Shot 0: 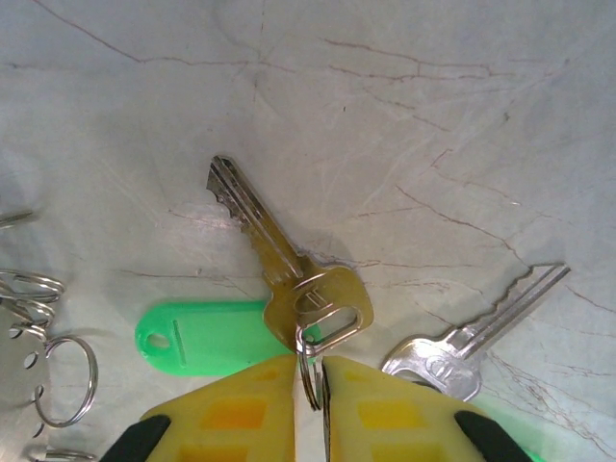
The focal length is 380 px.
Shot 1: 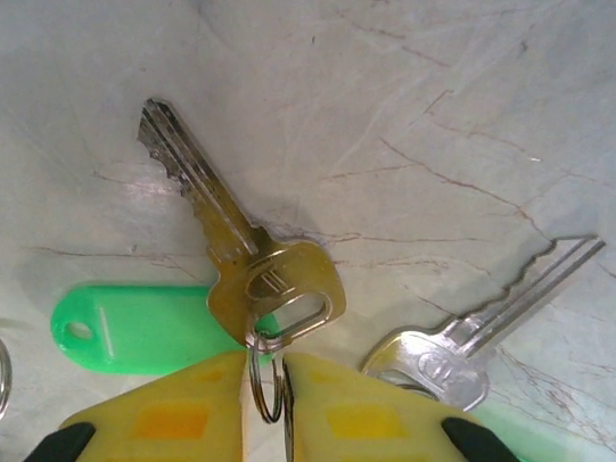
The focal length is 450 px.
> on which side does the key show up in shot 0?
right
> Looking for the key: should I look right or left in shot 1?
right
